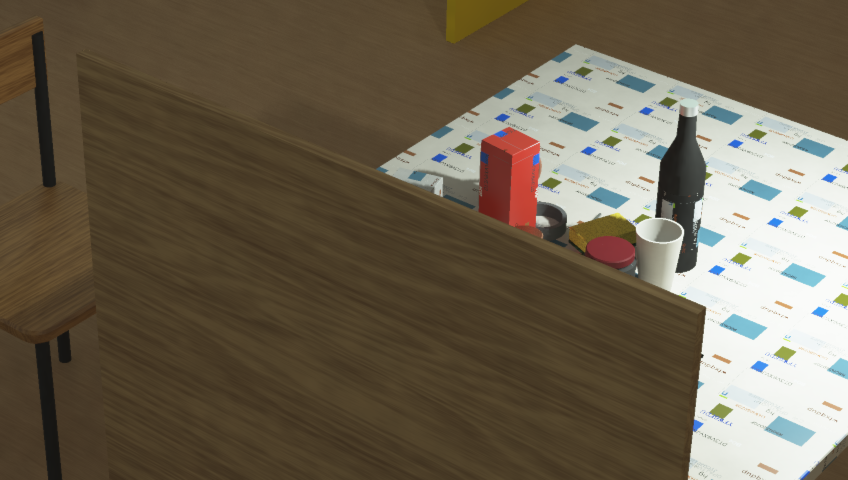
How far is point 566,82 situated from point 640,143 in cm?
26.3

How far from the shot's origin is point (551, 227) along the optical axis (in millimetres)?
3586

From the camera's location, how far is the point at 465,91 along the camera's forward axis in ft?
19.25

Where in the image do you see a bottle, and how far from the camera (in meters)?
(683,184), 3.426 meters

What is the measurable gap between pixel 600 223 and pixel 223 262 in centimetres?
79.4

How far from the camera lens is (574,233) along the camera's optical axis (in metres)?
3.56

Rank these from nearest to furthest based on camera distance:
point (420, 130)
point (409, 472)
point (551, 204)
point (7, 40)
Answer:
point (409, 472), point (551, 204), point (7, 40), point (420, 130)

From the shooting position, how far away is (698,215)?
136.76 inches

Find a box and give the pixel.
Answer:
(509, 177)

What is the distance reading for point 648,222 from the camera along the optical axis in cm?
345.3

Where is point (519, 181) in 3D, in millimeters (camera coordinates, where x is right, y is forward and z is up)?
(156, 3459, 96)

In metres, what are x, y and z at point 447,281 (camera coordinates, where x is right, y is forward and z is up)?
(0.031, 2.779, -0.054)

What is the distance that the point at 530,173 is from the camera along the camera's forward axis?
3.47m

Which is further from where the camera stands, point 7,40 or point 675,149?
point 7,40

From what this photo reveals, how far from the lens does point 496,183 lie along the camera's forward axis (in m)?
3.47

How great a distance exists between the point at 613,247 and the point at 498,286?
0.72 metres

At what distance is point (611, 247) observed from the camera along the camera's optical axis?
3.41 metres

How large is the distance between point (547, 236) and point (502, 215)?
0.431 ft

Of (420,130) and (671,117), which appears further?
(420,130)
